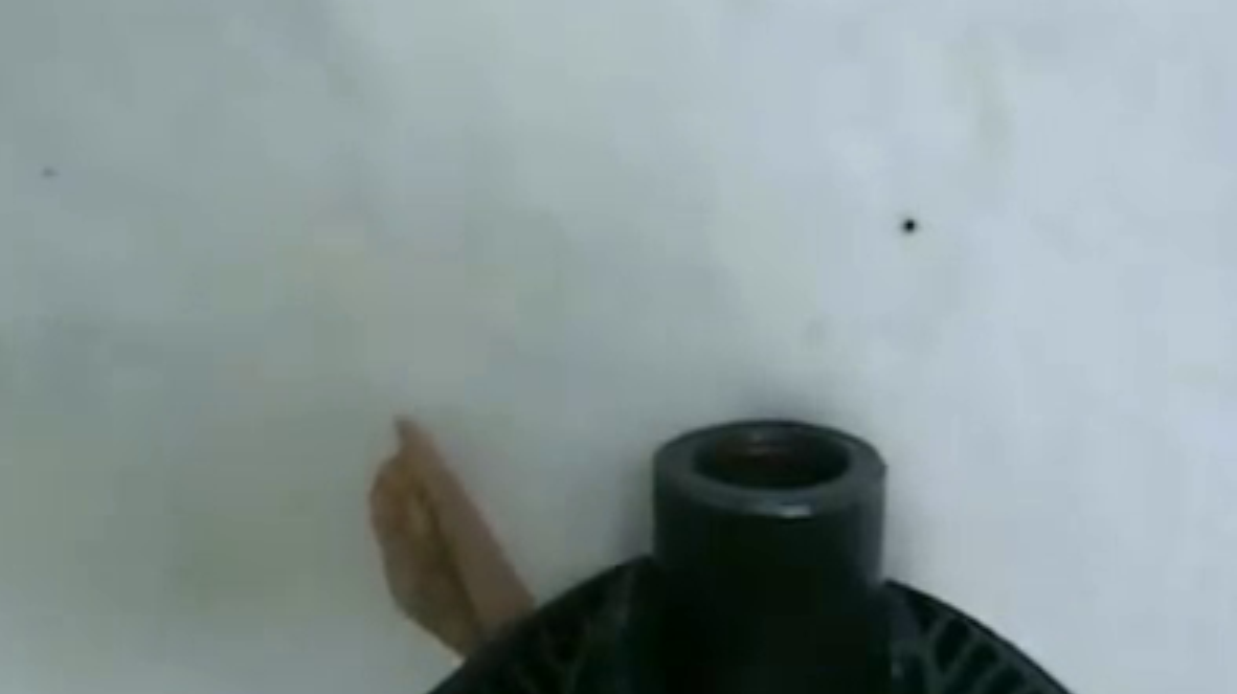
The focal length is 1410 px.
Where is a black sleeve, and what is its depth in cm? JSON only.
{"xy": [767, 651], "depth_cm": 10.7}
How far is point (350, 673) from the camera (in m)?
0.123
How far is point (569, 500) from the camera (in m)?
0.116
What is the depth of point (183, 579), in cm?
12.0
